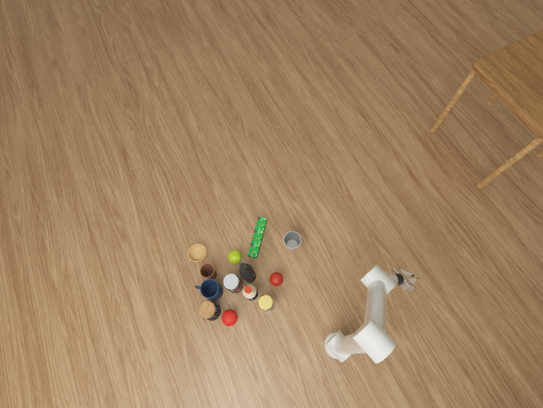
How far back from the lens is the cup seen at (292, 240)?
The cup seen at (292, 240) sits about 1.55 m away.

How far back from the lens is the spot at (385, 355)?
The spot at (385, 355) sits about 0.84 m away.

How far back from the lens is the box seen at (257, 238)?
The box seen at (257, 238) sits about 1.53 m away.

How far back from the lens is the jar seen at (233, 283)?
The jar seen at (233, 283) sits about 1.36 m away.

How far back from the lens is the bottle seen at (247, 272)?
The bottle seen at (247, 272) sits about 1.34 m away.

